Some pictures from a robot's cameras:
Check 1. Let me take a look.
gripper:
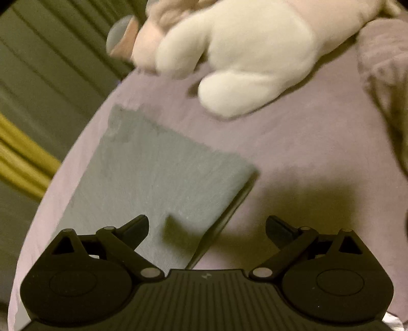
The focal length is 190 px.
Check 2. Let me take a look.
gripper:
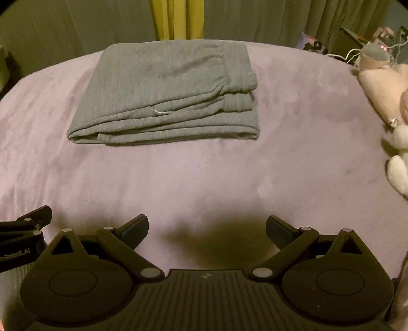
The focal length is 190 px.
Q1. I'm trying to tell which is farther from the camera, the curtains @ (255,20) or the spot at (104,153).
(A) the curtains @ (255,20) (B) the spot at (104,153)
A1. (A)

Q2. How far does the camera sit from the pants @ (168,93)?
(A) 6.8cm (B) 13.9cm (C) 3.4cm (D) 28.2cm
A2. (D)

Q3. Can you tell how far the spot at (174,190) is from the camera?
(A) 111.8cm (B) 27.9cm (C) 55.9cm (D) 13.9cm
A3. (B)

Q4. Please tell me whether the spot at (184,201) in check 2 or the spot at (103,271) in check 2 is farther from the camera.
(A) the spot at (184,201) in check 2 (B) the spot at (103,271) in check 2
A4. (A)

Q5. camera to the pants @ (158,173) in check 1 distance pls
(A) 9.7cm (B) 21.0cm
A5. (B)

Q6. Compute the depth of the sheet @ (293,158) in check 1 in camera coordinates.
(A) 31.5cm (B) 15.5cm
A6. (B)

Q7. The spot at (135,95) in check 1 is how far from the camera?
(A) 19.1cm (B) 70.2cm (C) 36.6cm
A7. (C)

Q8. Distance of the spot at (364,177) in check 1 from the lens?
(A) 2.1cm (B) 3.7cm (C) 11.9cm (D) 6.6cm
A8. (C)

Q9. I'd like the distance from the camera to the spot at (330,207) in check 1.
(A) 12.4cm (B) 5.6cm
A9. (A)

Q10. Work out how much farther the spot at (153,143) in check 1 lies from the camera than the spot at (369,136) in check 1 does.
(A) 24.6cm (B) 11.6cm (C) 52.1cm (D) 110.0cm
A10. (B)

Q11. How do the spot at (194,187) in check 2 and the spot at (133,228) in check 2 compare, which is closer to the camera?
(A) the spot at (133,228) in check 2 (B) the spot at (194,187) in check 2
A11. (A)

